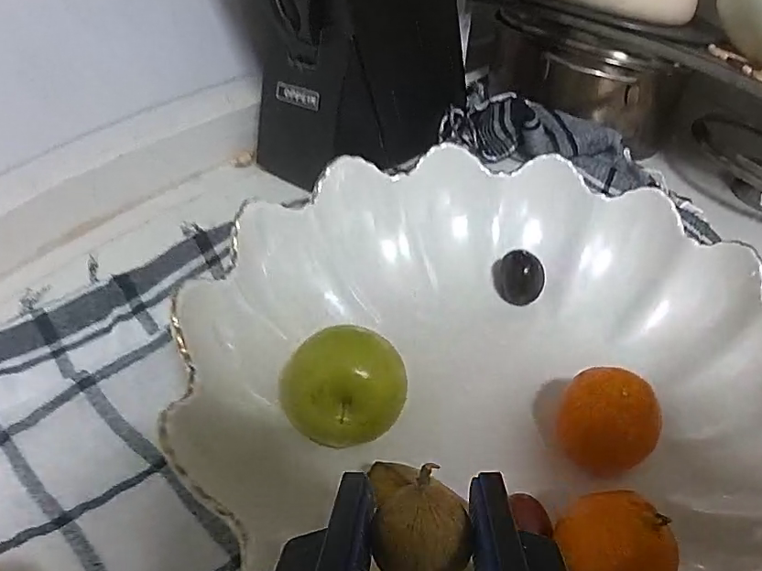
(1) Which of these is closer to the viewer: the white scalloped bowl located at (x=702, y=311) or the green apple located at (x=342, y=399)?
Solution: green apple
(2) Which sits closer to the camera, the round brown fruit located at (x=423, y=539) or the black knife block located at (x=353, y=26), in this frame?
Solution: round brown fruit
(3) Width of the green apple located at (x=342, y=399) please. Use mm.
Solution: 51
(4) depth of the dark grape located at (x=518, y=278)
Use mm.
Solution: 299
